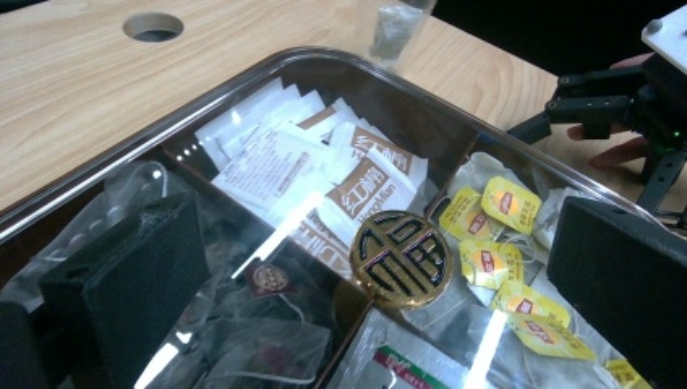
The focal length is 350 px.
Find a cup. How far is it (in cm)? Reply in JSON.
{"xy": [392, 20], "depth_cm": 28.7}
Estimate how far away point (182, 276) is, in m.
0.079
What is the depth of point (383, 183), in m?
0.203
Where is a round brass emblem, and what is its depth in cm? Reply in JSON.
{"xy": [402, 261], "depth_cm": 10.6}
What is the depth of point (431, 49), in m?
0.367
